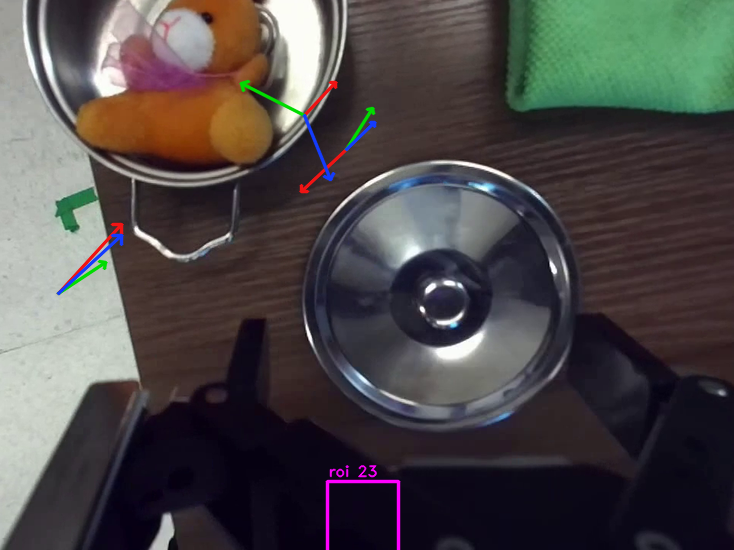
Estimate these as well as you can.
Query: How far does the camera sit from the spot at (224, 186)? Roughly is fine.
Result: 206 mm
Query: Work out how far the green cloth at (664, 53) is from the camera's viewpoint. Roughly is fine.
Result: 179 mm
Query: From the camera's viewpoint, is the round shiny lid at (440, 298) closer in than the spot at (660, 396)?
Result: No
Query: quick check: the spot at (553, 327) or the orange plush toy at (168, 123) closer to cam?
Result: The orange plush toy at (168, 123)
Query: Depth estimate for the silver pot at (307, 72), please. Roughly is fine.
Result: 191 mm
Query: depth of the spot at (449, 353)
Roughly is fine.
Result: 211 mm
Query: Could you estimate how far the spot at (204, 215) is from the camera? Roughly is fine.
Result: 208 mm
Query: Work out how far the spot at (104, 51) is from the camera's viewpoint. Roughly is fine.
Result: 190 mm
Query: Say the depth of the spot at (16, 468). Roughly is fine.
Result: 988 mm
